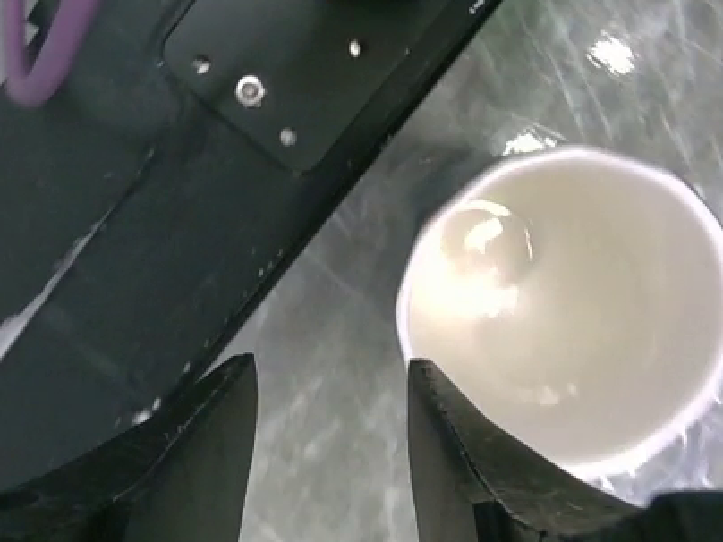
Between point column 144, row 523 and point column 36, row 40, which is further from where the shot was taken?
Point column 36, row 40.

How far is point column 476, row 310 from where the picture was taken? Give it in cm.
~27.9 cm.

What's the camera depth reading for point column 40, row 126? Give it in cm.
~25.9 cm.

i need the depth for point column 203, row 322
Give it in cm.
~27.7 cm.

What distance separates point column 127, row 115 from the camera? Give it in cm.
~26.0 cm.

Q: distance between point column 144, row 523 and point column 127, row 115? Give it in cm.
~21.4 cm.

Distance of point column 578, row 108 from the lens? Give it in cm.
~27.0 cm.

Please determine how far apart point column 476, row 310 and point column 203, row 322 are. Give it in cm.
~10.8 cm.

